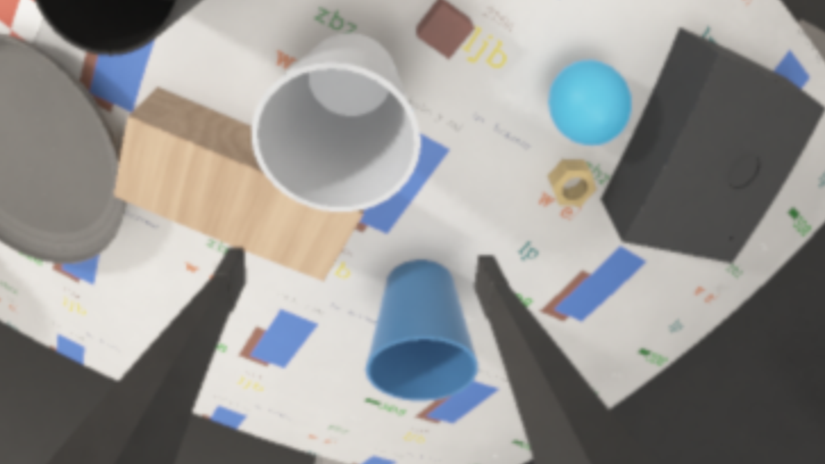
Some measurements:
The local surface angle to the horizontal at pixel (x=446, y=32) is 0°.
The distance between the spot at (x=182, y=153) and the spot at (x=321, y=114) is 9.7 centimeters.
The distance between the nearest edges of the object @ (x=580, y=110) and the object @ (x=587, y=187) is 3.2 centimeters.
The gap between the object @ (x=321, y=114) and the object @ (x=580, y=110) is 9.4 centimeters.
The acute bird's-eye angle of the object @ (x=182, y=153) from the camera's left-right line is 28°.
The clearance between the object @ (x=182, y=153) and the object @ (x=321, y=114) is 2.8 centimeters.
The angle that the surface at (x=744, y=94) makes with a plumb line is 90°.
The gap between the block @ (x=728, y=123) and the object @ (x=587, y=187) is 1.7 centimeters.
